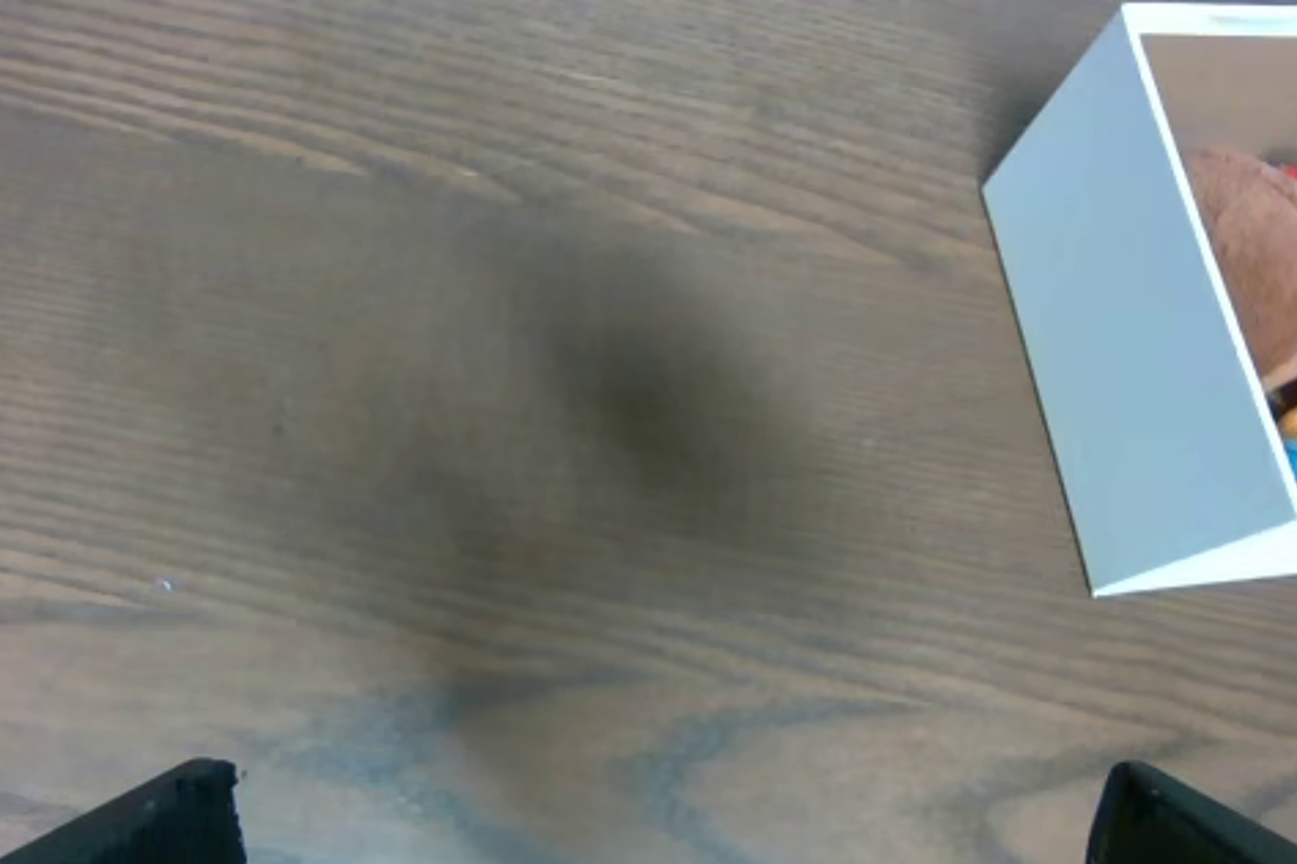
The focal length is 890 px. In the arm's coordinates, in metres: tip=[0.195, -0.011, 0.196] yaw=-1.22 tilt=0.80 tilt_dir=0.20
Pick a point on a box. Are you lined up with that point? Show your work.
Box: at (1290, 83)
Spot straight below the gripper: (555, 807)
Offset right in the picture: about 0.270 m
Offset up in the picture: about 0.267 m
Picture right, in the arm's axes = (cos(yaw), sin(yaw)) = (cos(-1.22), sin(-1.22)) = (0.344, -0.939)
Picture up, in the arm's axes = (-sin(yaw), cos(yaw)) = (0.939, 0.344)
Move = offset right * picture right + offset up * picture up = 0.270 * (0.344, -0.939) + 0.267 * (0.939, 0.344) = (0.344, -0.162) m
Target = tip + move = (0.195, -0.011) + (0.344, -0.162) = (0.539, -0.173) m
Distance to move = sqrt(0.344^2 + (-0.162)^2) = 0.380 m
Lined up (within 0.02 m)? 0.380 >= 0.02, so no
